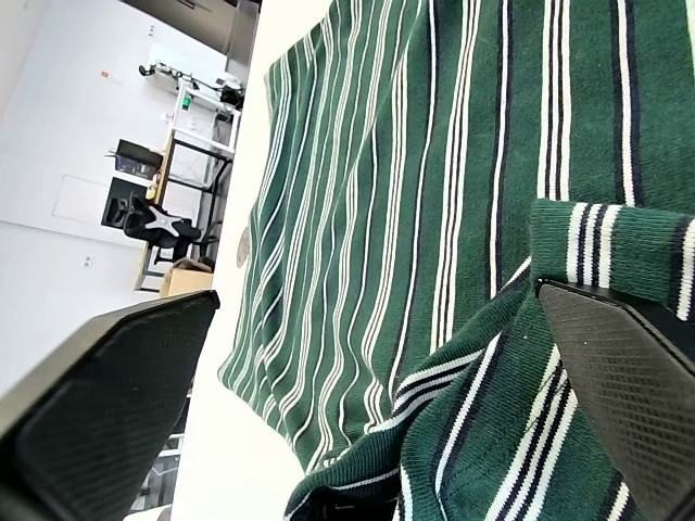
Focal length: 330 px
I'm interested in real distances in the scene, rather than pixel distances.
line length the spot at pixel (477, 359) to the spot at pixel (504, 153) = 7.9 cm
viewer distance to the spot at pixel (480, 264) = 12.7 cm
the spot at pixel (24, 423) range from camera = 4.3 cm
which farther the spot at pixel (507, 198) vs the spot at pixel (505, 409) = the spot at pixel (507, 198)
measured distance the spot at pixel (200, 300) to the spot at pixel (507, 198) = 11.0 cm
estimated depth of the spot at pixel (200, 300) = 8.9 cm
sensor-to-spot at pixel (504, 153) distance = 12.6 cm
